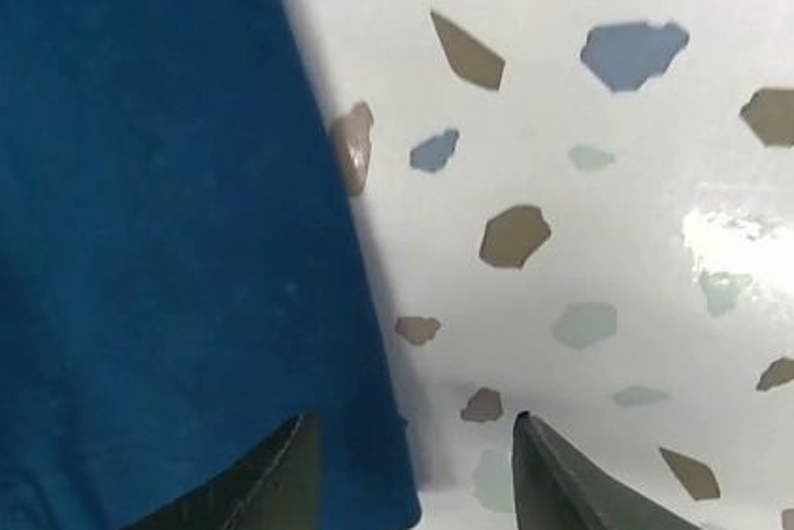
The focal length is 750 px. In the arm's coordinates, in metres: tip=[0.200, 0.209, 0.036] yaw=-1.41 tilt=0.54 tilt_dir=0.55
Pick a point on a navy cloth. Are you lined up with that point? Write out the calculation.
Navy cloth: at (85, 266)
Where the gripper would land: (441, 377)
Offset right in the image ≈ -0.082 m
Offset up in the image ≈ 0.025 m
Image right, in the arm's axes = (cos(yaw), sin(yaw)) = (cos(-1.41), sin(-1.41)) = (0.160, -0.987)
Image up, in the arm's axes = (-sin(yaw), cos(yaw)) = (0.987, 0.160)
Move = offset right × image right + offset up × image up = -0.082 × (0.160, -0.987) + 0.025 × (0.987, 0.160) = (0.012, 0.085) m
New position = tip + move = (0.200, 0.209) + (0.012, 0.085) = (0.212, 0.294) m
Length of the move = √(0.012² + 0.085²) = 0.086 m
Lined up (within 0.02 m)? 0.086 ≥ 0.02, so no
